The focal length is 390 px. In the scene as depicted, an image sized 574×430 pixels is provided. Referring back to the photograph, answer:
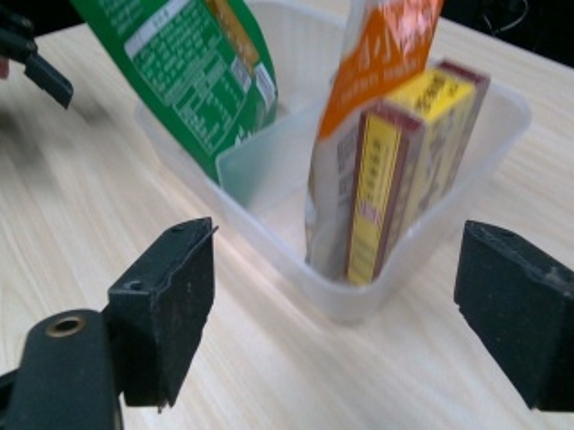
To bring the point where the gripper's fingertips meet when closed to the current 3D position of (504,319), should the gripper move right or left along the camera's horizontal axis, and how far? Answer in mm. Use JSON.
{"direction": "right", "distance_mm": 33}

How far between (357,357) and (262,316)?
0.193 feet

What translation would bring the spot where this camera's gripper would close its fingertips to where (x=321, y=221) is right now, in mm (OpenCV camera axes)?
(5, -3, 76)

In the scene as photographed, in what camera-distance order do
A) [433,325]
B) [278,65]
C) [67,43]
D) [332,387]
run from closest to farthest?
[332,387]
[433,325]
[278,65]
[67,43]

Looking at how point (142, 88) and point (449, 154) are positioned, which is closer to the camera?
point (449, 154)

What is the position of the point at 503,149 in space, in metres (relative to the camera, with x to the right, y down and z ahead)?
(0.106, -0.032, 0.187)

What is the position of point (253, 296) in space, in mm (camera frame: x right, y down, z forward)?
(-20, 50, 239)

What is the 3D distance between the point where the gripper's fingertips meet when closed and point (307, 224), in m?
0.08

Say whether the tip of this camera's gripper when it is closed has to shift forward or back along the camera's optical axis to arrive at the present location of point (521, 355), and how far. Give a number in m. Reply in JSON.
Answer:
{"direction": "back", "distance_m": 0.038}

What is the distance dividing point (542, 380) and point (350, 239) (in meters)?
0.14

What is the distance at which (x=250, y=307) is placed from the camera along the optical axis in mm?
234

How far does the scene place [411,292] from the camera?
0.777ft

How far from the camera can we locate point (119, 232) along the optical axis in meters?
0.28

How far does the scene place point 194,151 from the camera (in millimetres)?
228

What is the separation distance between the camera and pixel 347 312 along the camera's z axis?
20.6 cm

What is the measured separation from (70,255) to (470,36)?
1.560 feet

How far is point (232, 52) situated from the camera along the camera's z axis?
0.28m

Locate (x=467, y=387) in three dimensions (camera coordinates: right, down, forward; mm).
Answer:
(94, 90, 200)

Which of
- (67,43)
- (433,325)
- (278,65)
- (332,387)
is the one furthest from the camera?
(67,43)

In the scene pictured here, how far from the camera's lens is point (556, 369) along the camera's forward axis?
6.7 centimetres

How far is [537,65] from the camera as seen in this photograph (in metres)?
0.41

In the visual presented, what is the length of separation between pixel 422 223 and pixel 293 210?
134mm

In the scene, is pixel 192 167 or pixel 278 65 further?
pixel 278 65

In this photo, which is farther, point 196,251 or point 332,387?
point 332,387

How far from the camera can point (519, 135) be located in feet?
0.63

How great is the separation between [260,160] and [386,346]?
13.6 cm

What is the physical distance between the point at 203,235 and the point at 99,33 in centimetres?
14.5
